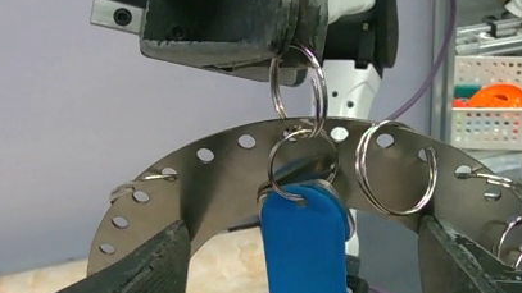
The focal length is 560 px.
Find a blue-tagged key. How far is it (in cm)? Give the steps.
Position in the image: (303, 225)
Edge pixels: (266, 260), (345, 260)
Span in pixels = 345 - 266 = 79 px
True span ~ 2.0 cm
Depth = focal length * true span / span in pixels = 560 * 2.0 / 79 = 14.2 cm
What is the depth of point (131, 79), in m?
0.737
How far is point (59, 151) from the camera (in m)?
0.765
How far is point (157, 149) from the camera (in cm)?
79.5
